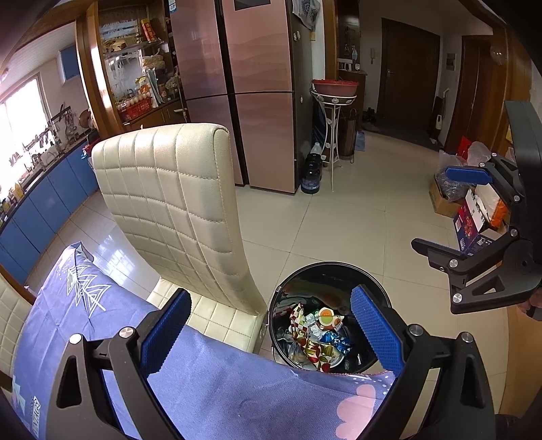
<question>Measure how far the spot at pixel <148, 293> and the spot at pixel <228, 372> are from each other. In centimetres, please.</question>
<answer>116.1 centimetres</answer>
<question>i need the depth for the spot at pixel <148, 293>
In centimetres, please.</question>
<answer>109.4 centimetres</answer>
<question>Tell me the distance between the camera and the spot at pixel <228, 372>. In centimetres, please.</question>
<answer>20.6 centimetres</answer>
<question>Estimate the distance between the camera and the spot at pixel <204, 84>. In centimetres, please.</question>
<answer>108.5 centimetres</answer>
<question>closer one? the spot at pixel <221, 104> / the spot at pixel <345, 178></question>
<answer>the spot at pixel <221, 104></answer>
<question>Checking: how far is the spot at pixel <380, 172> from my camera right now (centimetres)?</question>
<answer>174.9 centimetres</answer>
